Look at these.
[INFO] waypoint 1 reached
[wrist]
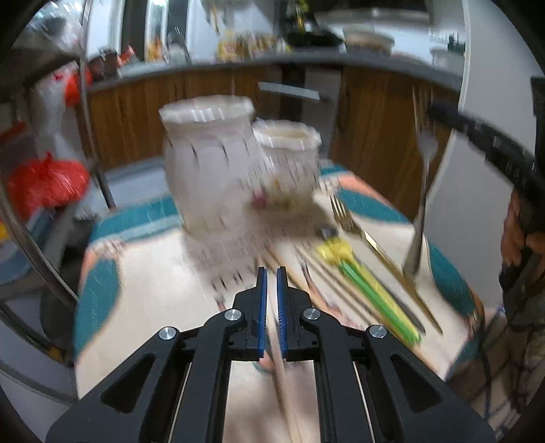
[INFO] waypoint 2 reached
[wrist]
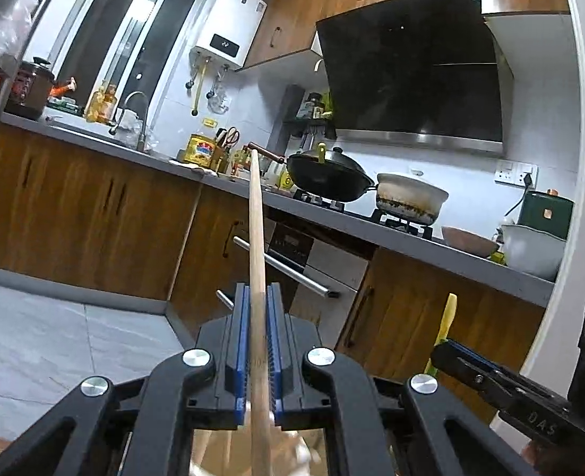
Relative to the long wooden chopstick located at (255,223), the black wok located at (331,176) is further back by 104.4 cm.
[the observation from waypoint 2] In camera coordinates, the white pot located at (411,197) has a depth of 93.9 cm.
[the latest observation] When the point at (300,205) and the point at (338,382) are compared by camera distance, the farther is the point at (300,205).
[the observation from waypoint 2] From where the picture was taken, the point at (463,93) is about 100.9 cm away.
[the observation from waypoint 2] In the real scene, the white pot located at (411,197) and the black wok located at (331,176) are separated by 35.7 cm, point to point.
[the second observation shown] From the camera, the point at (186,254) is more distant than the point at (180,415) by 148.0 cm.
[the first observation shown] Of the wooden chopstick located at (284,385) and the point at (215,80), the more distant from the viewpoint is the point at (215,80).
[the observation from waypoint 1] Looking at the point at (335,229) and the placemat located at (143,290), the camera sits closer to the placemat located at (143,290).
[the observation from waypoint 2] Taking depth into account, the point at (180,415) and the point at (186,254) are 156.1 cm apart.
